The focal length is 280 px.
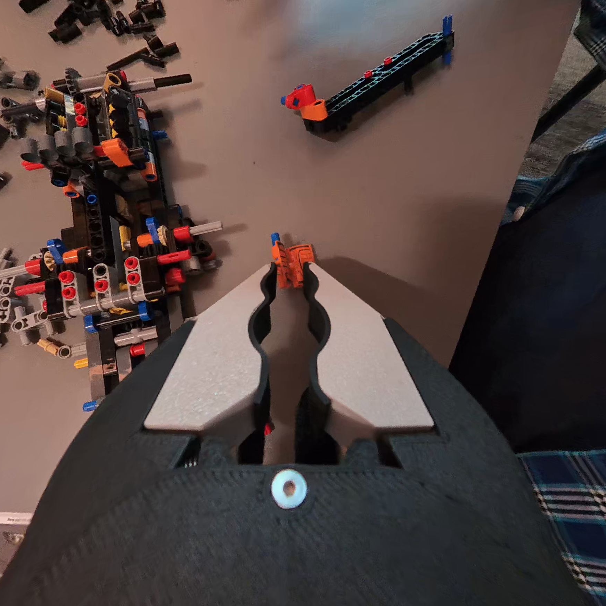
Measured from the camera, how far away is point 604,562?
10.3 centimetres

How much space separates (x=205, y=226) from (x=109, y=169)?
6.6 cm

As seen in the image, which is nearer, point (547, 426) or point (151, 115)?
point (547, 426)

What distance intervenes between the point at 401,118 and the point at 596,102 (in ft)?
4.873

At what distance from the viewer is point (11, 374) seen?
0.162m

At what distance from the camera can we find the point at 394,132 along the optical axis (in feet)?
0.598

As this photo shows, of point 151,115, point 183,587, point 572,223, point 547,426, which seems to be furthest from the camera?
point 151,115

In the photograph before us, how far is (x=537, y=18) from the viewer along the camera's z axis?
0.192 metres

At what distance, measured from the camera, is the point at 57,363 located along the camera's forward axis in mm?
163

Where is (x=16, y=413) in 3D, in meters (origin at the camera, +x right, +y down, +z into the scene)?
(-0.169, 0.064, 0.159)

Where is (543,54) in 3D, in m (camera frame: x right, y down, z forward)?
(0.159, -0.167, 0.188)

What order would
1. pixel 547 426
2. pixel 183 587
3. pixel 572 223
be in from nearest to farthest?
pixel 183 587 → pixel 547 426 → pixel 572 223

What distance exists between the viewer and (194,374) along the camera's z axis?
0.075 metres

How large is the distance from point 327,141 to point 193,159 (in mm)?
90

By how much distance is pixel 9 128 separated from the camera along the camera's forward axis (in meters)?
0.184

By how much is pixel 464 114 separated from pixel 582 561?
228 millimetres

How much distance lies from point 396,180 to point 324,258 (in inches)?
2.70

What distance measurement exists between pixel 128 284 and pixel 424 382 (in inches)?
5.35

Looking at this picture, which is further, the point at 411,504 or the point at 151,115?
the point at 151,115

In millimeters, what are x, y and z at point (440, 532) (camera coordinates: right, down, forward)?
(21, 36, 46)

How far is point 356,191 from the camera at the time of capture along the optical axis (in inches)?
6.97

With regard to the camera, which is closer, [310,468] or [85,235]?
[310,468]

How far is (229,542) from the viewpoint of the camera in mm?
44
